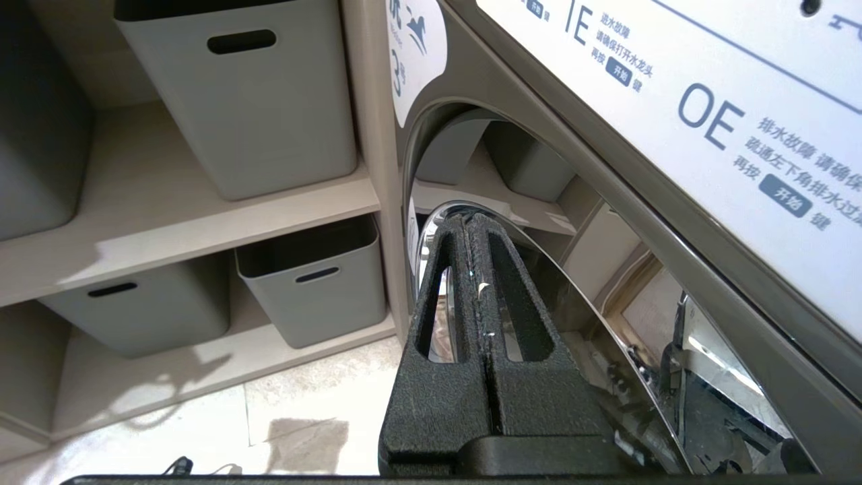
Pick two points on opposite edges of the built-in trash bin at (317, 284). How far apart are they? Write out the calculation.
Physical span ≈ 23.9 cm
Edge pixels: (258, 300), (380, 268)
Apparent span = √((380 - 258)² + (300 - 268)²) = 126 px
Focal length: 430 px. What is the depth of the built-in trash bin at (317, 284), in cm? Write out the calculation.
Depth = focal length × physical span / apparent span = 430 × 23.9 / 126 = 81.6 cm
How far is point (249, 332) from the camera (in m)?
1.023
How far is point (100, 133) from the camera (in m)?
0.826
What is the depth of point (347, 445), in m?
0.909
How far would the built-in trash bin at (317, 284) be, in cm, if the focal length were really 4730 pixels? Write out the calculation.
Depth = focal length × physical span / apparent span = 4730 × 23.9 / 126 = 897.2 cm
